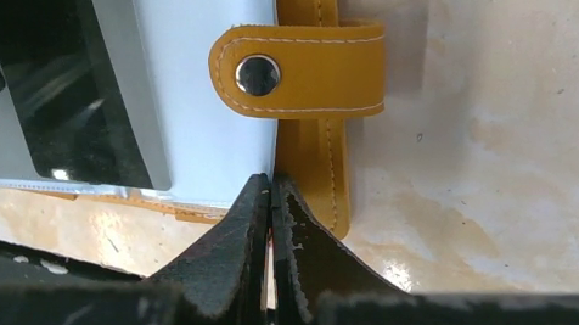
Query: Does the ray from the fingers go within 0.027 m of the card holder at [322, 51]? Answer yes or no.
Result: No
